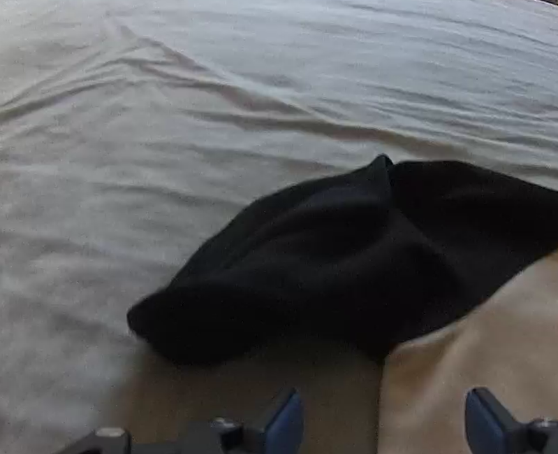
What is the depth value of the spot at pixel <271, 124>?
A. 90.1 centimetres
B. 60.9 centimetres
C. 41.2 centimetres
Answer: C.
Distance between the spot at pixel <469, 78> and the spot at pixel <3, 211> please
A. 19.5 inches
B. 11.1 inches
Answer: A.
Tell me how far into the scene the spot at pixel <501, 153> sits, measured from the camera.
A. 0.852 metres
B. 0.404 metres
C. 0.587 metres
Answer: B.
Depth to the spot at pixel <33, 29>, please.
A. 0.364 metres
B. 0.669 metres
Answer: B.
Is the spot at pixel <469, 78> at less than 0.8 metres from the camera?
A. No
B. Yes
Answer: B.
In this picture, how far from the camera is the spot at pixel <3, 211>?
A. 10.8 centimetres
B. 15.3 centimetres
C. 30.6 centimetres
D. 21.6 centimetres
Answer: C.
